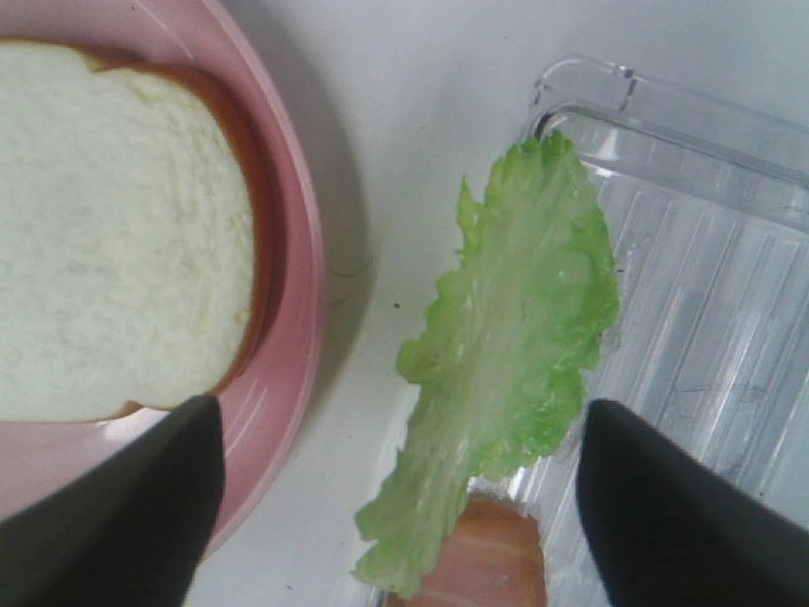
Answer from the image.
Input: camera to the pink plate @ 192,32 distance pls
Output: 0.168 metres
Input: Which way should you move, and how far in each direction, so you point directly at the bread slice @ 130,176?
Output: Left by 0.069 metres, then up by 0.039 metres
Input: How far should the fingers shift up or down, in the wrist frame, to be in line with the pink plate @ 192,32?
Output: Up by 0.073 metres
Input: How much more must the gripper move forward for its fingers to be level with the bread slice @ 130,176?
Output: 0.061 metres
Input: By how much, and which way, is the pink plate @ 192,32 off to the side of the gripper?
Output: Left by 0.054 metres
